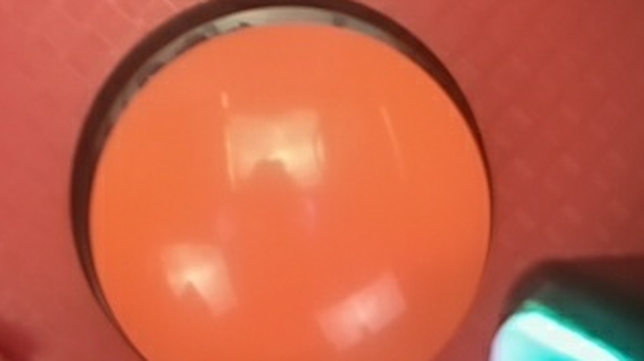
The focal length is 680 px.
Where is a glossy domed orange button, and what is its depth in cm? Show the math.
Position in the image: (288, 241)
Edge pixels: (92, 174), (483, 261)
Size in the image = sqrt((483 - 92)**2 + (261 - 174)**2) = 401 px
Real size ~ 7.1 cm
Distance = focal length * real size / size in the image = 680 * 7.1 / 401 = 12.0 cm
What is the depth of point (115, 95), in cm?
12.8
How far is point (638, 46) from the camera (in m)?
0.153
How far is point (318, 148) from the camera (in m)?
0.118
